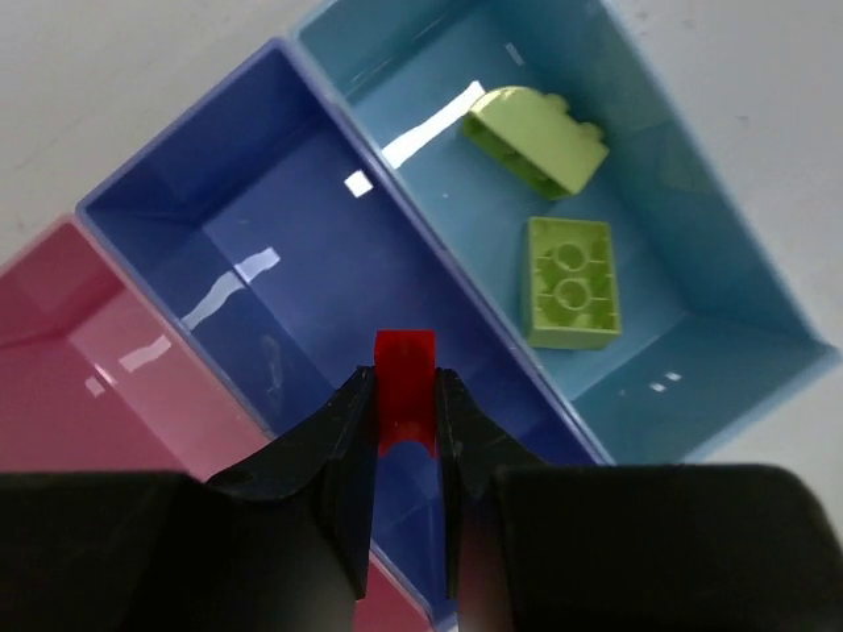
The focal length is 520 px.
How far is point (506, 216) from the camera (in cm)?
20.8
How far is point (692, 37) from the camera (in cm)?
20.2
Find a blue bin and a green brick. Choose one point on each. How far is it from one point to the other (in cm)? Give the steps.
Blue bin: pixel (256, 220), depth: about 20.6 cm
Green brick: pixel (569, 302), depth: about 19.3 cm
Difference in the image plane: about 12.6 cm
Depth difference = 20.6 - 19.3 = 1.3 cm
Straight-line distance = sqrt(difference in the image plane^2 + depth difference^2) = sqrt(12.6^2 + 1.3^2) = 12.7 cm
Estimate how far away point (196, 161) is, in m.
0.160
